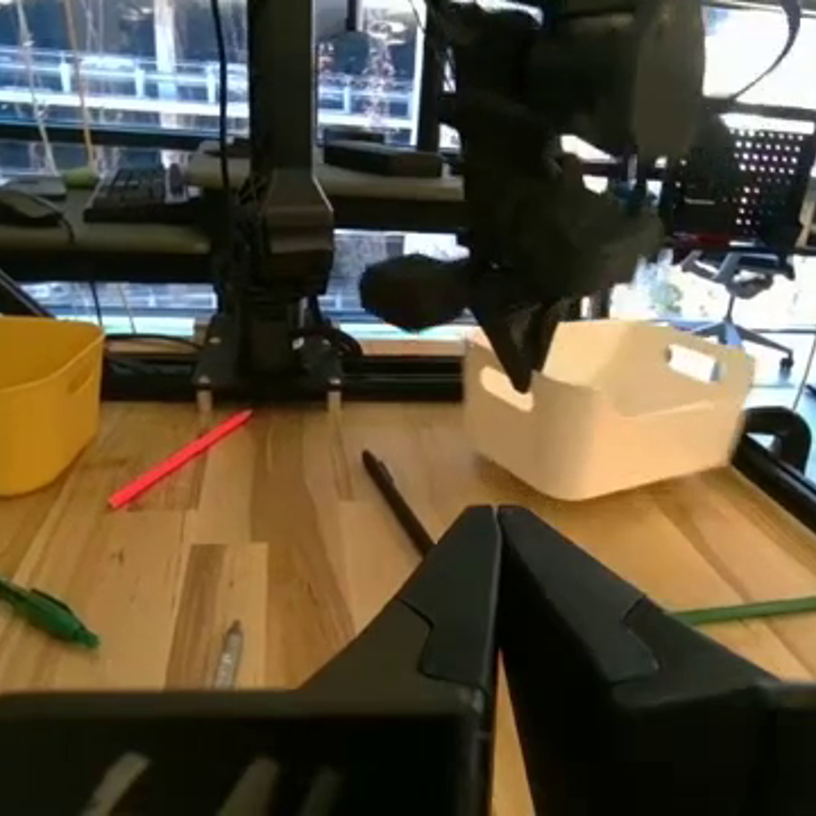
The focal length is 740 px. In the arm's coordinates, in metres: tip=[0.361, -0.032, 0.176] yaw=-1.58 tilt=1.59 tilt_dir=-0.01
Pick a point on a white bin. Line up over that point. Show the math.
White bin: at (606, 406)
Where the gripper would land: below the image
Error right in the image ≈ 0.108 m
Error up in the image ≈ 0.347 m
Image right, in the arm's axes = (cos(yaw), sin(yaw)) = (cos(-1.58), sin(-1.58)) = (-0.009, -1.000)
Image up, in the arm's axes = (-sin(yaw), cos(yaw)) = (1.000, -0.009)
Move = error right × image right + error up × image up = 0.108 × (-0.009, -1.000) + 0.347 × (1.000, -0.009) = (0.346, -0.111) m
Goal = tip + move = (0.361, -0.032) + (0.346, -0.111) = (0.707, -0.143) m
Length of the move = √(0.346² + (-0.111)²) = 0.363 m
Lined up to begin with (within 0.02 m)? 0.363 ≥ 0.02, so no
